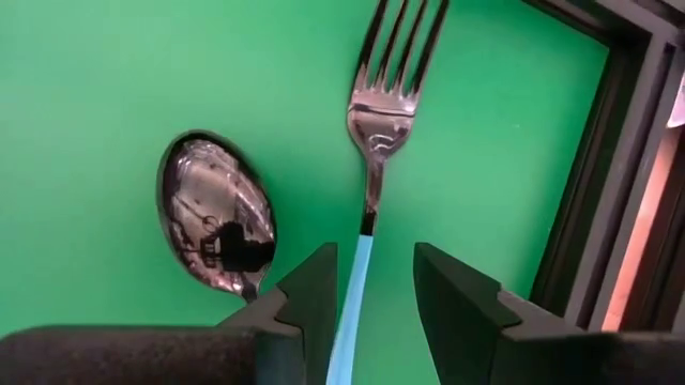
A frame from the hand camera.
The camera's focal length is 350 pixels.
Are the camera and pixel (234, 227) less than 20 centimeters apart?
Answer: yes
At what distance from the camera does the blue-handled fork @ (380, 118) appear (centimetres)? Just the number.
Answer: 12.6
Give the pixel coordinates of the spoon.
Answer: (214, 214)
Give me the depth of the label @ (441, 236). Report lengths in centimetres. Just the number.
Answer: no label visible
Checking: how far is pixel (282, 265) from my camera right now (centimetres)? Just the number.
Answer: 12.5
